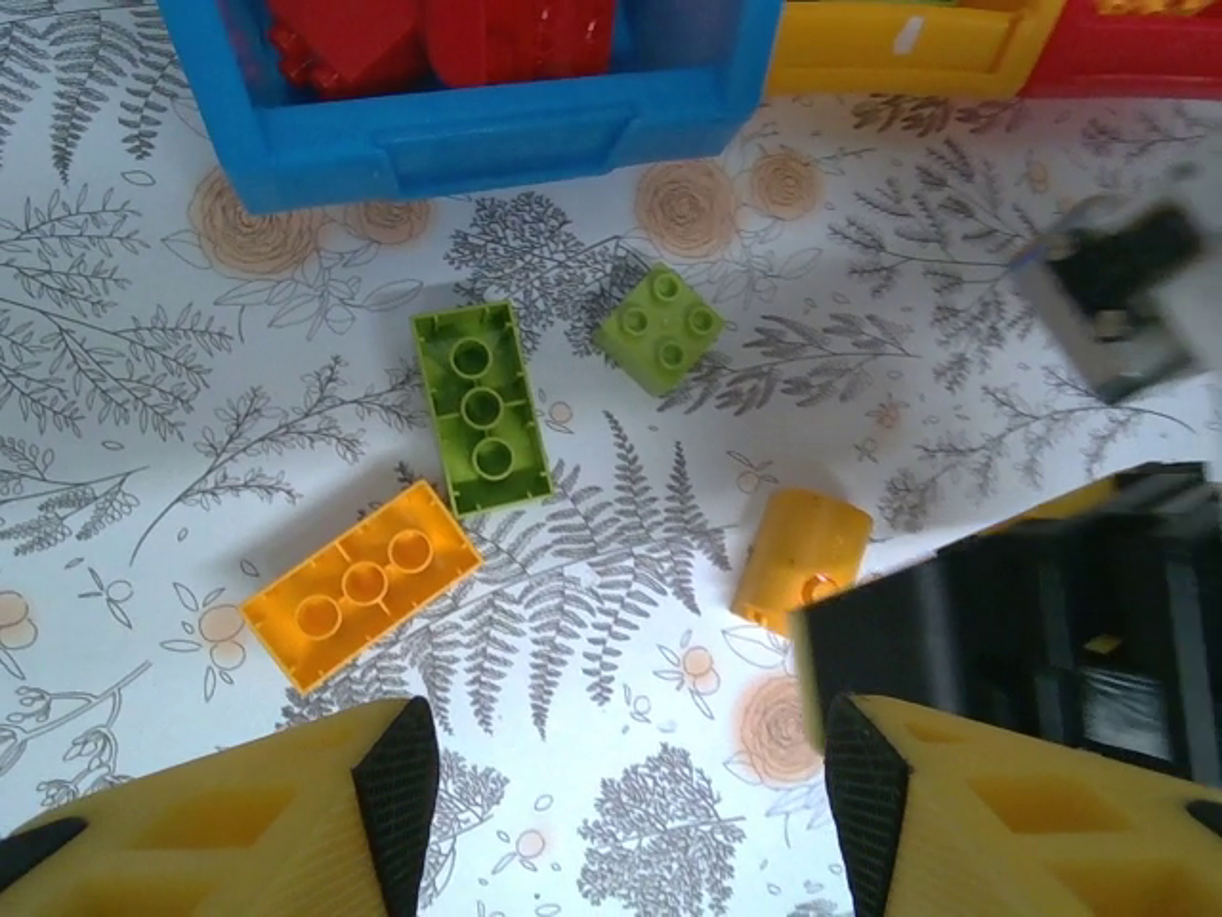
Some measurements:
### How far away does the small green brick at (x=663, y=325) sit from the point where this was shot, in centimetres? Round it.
25 centimetres

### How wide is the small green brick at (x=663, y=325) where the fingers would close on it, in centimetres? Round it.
4 centimetres

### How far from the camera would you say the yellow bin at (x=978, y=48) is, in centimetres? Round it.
27 centimetres

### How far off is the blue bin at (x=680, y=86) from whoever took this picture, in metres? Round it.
0.22 metres

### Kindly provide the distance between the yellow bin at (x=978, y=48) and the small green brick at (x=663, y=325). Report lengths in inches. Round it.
6 inches

